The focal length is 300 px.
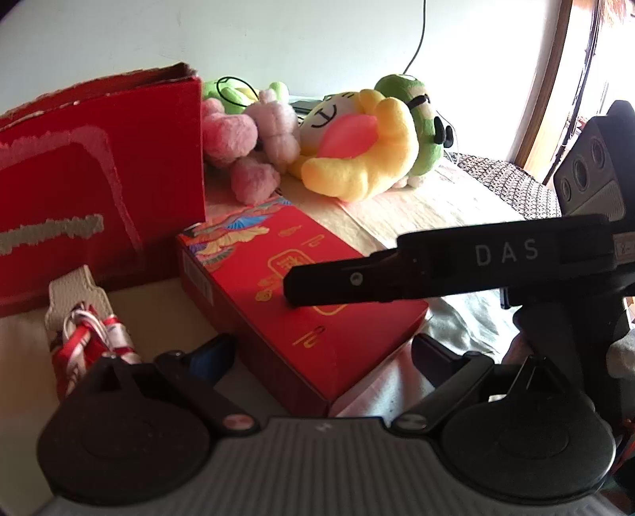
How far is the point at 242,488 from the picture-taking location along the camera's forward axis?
4.0cm

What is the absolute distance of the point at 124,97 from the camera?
10.5 centimetres

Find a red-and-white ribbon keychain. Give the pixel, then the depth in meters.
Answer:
[91,333], 0.110 meters

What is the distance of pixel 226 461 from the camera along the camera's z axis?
0.151 feet

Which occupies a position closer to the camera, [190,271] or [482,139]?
[190,271]

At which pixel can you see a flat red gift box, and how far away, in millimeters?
[284, 324], 128 millimeters

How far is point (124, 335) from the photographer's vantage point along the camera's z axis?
129 millimetres

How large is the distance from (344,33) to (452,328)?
30.70 inches

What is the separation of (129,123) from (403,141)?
9.76 inches

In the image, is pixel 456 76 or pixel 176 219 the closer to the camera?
pixel 176 219

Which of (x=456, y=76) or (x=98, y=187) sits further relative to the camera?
(x=456, y=76)

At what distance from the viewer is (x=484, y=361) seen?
8.9 cm

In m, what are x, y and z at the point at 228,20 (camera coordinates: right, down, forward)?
(-0.233, -0.573, 0.483)

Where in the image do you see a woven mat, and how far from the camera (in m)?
(504, 178), 1.118 m

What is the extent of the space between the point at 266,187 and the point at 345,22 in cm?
65.0

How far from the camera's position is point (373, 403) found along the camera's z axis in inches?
5.79

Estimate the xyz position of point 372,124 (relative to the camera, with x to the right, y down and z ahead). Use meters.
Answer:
(0.046, -0.146, 0.281)

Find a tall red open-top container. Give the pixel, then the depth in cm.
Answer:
(99, 190), 12.8 cm

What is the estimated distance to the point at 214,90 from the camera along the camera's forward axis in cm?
37.2

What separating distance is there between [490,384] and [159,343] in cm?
16.9

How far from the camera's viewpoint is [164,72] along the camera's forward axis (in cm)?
22.6
